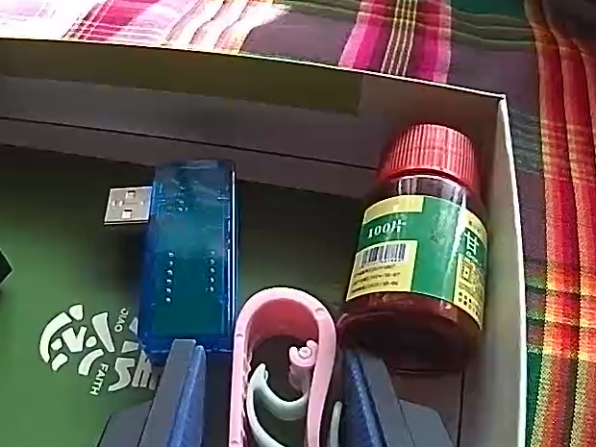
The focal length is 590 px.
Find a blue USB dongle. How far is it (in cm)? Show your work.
Location: (188, 260)
Endpoints: (142, 261), (239, 264)
Size in the image = sqrt((239 - 142)^2 + (264 - 261)^2) = 97 px
Real size: about 2.4 cm
Distance from the camera = focal length * real size / size in the image = 590 * 2.4 / 97 = 14.6 cm
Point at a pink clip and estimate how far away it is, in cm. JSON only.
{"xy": [283, 384], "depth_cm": 12.4}
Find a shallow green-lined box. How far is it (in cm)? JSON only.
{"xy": [100, 67], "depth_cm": 16.6}
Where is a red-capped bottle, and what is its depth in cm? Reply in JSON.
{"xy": [422, 240], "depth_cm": 12.1}
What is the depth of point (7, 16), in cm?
23.8
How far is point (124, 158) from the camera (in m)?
0.179
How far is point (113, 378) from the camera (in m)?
0.135
